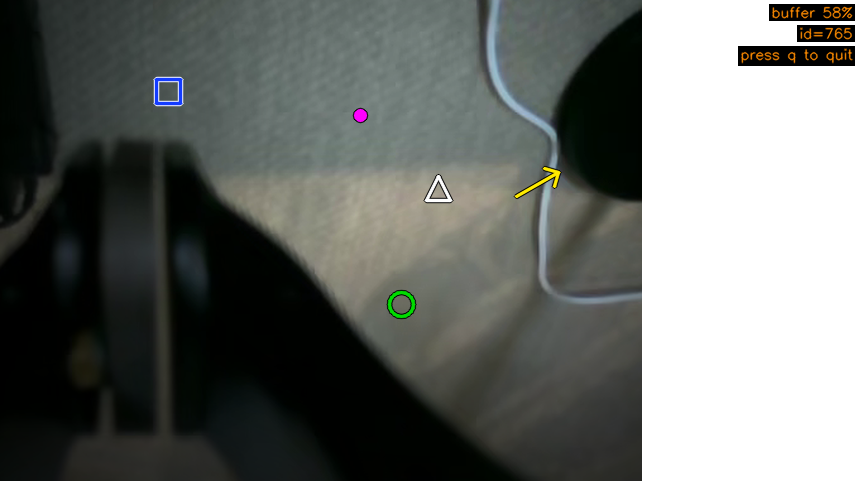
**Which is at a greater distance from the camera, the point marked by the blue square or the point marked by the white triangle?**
The point marked by the white triangle.

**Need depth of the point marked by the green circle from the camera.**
Approximately 85.1 cm.

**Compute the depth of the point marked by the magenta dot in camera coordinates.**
Approximately 68.9 cm.

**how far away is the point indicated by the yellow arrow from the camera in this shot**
Approximately 79.2 cm.

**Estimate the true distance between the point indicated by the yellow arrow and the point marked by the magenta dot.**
Approximately 23.1 cm.

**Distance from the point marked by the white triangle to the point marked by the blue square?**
Approximately 30.2 cm.

